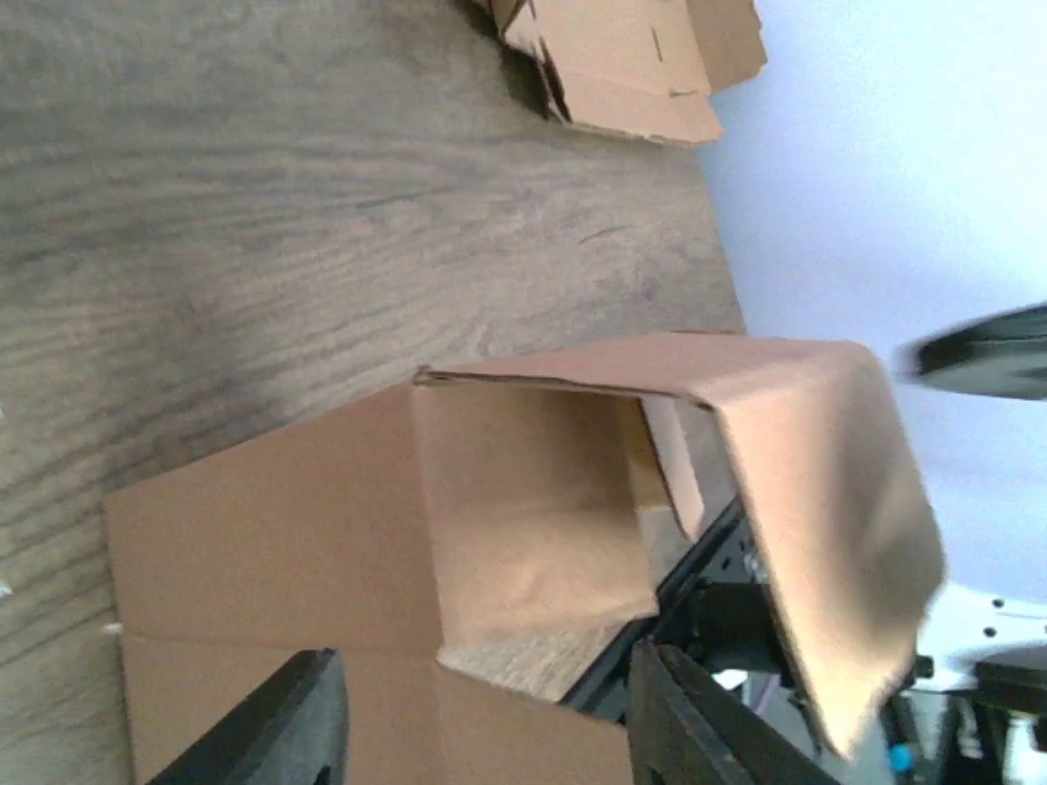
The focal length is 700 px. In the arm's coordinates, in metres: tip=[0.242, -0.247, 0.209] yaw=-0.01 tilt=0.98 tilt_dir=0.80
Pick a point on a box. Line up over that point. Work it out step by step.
Box: at (447, 511)
Spot straight below the gripper: (62, 625)
Error right in the image ≈ 0.011 m
Error up in the image ≈ 0.026 m
Image right, in the arm's axes = (cos(yaw), sin(yaw)) = (cos(-0.01), sin(-0.01)) = (1.000, -0.010)
Image up, in the arm's axes = (-sin(yaw), cos(yaw)) = (0.010, 1.000)
Move = error right × image right + error up × image up = 0.011 × (1.000, -0.010) + 0.026 × (0.010, 1.000) = (0.011, 0.026) m
Goal = tip + move = (0.242, -0.247) + (0.011, 0.026) = (0.253, -0.221) m
Length of the move = √(0.011² + 0.026²) = 0.028 m
Lined up to begin with (within 0.02 m)? 0.028 ≥ 0.02, so no
